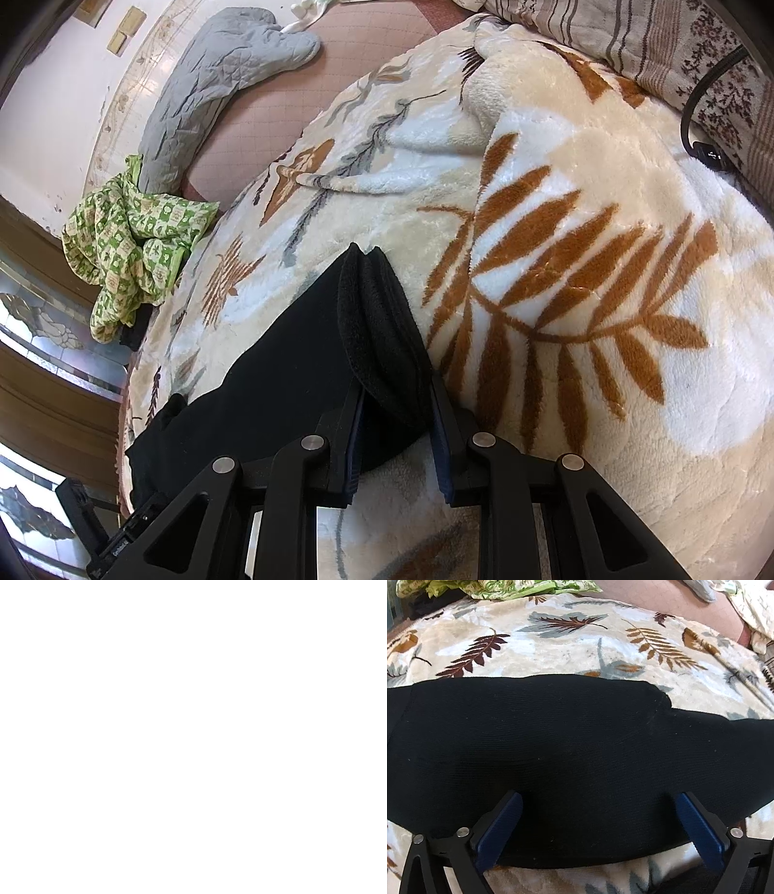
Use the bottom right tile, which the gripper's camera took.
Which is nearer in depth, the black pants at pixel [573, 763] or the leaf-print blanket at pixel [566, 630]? The closer one is the black pants.
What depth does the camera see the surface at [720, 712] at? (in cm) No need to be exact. Maybe 20 cm.
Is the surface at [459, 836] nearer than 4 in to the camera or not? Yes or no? yes
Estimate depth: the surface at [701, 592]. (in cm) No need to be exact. Roughly 36 cm.
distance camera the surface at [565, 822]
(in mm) It's about 102 mm away.
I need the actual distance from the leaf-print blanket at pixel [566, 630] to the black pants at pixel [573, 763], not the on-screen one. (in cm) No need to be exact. Looks like 23 cm.
